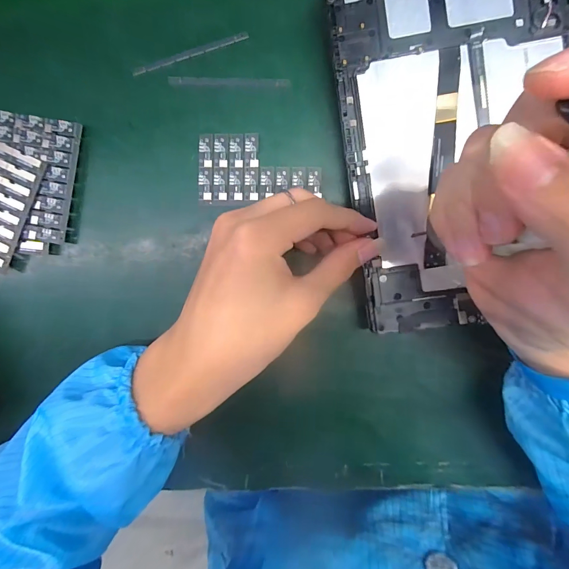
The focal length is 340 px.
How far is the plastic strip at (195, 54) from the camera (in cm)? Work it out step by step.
Opposite edges: (132, 73), (248, 34)
True size: about 9.5 cm
Size in pixels = sqrt((248 - 132)^2 + (73 - 34)^2) = 122 px
Distance from the camera = focal length * true size / size in pixels = 340 * 9.5 / 122 = 26.5 cm
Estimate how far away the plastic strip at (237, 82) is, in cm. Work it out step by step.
Opposite edges: (167, 81), (290, 84)
True size: about 9.5 cm
Size in pixels = sqrt((290 - 167)^2 + (84 - 81)^2) = 123 px
Distance from the camera = focal length * true size / size in pixels = 340 * 9.5 / 123 = 26.3 cm
